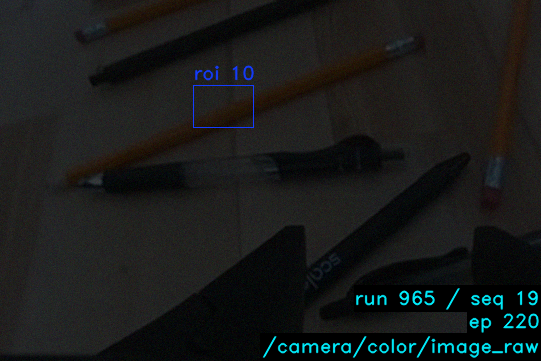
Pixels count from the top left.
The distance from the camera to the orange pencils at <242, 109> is 0.247 meters.
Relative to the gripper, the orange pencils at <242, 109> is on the left.
